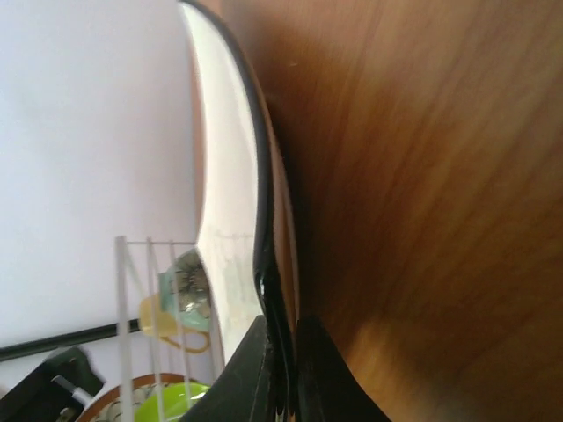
What depth would a depth sensor at the camera report for the grey-green cup at (185, 285), in millimetres? Just the number. -> 430
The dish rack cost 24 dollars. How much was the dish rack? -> 24 dollars
How far does the camera sit from point (456, 301), in millimetres? Just the number. -> 68
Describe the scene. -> A brown wooden surface fills the right side of the tilted view, with a curved white object with a dark edge close to the camera. Black gripper fingers meet it at the bottom. On the left, a white wire rack holds a yellowish mug and other dishes against a pale background.
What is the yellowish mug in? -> A white wire rack
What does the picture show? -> A close, tilted view of black gripper fingers at a curved white object with a dark edge, beside a brown wooden surface and a rack of dishes.
Q: distance between the grey-green cup at (185, 285) and the yellow-tan mug at (164, 321), in millimetres? Just the number. -> 74
